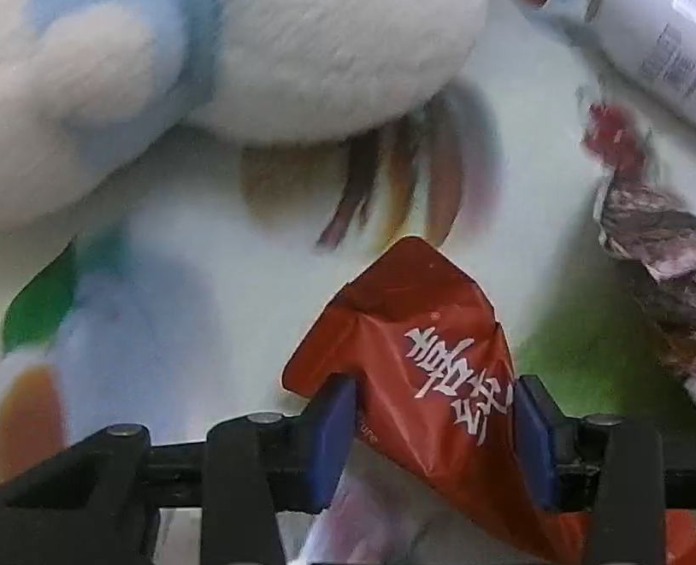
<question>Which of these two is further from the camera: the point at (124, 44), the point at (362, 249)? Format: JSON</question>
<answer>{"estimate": "point at (362, 249)"}</answer>
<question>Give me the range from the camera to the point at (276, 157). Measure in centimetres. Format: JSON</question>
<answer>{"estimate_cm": 23.2}</answer>
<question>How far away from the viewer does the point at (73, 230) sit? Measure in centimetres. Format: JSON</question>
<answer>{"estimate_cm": 20.7}</answer>
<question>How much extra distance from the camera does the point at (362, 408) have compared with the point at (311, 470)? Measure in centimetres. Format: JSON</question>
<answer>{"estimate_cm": 4.6}</answer>
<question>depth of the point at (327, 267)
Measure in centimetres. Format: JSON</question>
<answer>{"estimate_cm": 21.5}</answer>
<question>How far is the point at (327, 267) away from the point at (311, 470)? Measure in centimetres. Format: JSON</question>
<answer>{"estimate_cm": 11.8}</answer>
